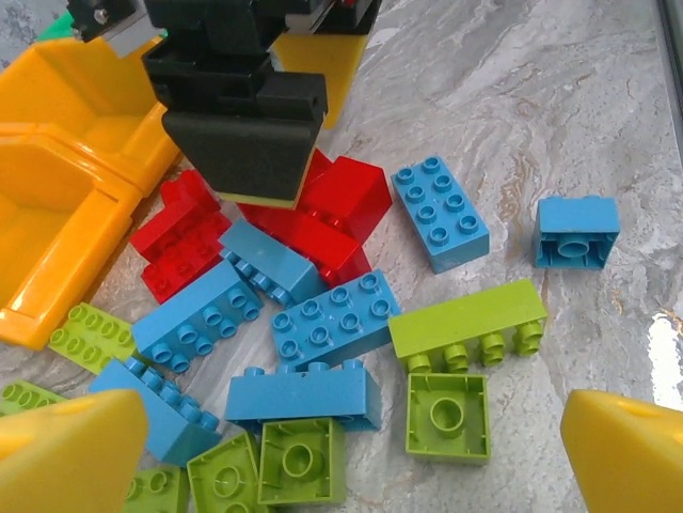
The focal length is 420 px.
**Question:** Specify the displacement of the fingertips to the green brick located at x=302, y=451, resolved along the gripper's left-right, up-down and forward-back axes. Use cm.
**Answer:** Head 2.1 cm left, 7.9 cm down and 5.5 cm forward.

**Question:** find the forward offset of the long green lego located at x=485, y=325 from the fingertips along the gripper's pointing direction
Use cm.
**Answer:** The long green lego located at x=485, y=325: 7.5 cm.

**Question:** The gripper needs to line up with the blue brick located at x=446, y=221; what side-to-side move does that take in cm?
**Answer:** Estimate: 5.0 cm right.

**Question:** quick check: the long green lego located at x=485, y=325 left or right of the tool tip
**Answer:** Right for the long green lego located at x=485, y=325.

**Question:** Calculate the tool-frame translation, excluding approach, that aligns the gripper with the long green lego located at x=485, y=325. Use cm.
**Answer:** In the tool frame, pointing the fingers straight at the long green lego located at x=485, y=325 calls for a shift of 5.5 cm right and 2.8 cm down.

